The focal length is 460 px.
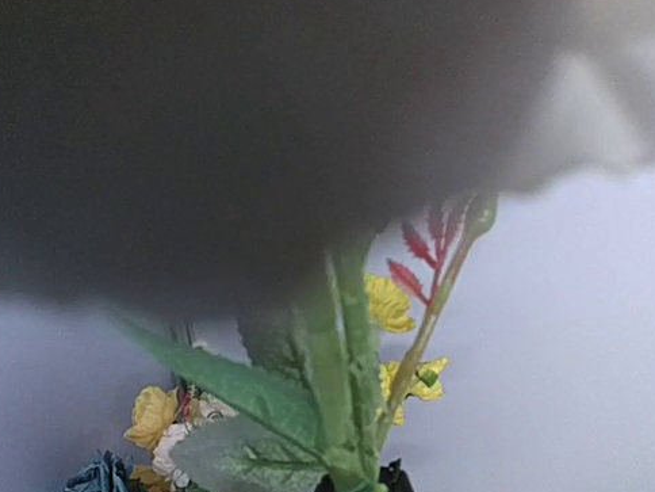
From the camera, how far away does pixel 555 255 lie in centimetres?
48.3

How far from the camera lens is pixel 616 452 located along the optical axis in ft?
1.66

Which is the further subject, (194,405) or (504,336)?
(504,336)

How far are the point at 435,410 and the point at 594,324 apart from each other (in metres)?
0.23

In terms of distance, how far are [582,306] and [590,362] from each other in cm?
7.8

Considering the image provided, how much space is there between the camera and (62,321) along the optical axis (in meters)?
0.37

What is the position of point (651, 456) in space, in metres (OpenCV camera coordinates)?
(0.466, 0.306, 0.494)

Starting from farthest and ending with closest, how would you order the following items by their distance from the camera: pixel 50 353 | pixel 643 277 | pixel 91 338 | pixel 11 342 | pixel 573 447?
pixel 573 447, pixel 643 277, pixel 91 338, pixel 50 353, pixel 11 342

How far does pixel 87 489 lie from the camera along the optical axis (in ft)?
0.93

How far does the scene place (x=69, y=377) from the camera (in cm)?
37.3

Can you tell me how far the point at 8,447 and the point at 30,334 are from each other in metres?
0.10

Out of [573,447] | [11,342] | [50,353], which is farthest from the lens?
[573,447]

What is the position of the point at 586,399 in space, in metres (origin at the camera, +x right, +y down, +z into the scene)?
(0.335, 0.200, 0.503)

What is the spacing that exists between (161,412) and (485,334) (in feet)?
1.22

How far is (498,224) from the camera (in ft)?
1.61

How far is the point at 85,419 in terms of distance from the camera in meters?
0.39

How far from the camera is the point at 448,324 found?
524mm

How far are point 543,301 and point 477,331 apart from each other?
8.8cm

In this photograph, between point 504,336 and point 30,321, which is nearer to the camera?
point 30,321

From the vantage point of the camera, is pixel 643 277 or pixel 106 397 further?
pixel 643 277

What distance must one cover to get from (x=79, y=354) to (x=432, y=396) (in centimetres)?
32.8

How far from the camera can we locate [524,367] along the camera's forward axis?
514 mm

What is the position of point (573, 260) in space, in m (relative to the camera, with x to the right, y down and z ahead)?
(0.287, 0.017, 0.480)
